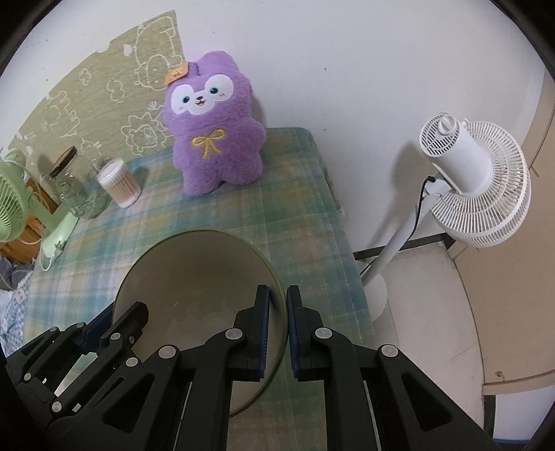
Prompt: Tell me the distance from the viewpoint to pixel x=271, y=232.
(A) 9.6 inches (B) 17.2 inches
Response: (A)

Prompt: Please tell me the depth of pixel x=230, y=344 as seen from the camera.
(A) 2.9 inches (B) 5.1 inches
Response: (A)

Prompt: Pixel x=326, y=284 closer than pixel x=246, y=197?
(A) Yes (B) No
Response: (A)

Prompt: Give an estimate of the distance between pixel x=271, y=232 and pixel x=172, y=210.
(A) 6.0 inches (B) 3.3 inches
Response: (A)

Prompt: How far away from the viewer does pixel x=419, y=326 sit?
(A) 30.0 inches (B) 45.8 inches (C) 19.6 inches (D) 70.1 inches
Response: (A)

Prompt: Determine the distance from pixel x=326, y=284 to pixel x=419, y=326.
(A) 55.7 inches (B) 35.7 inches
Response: (B)

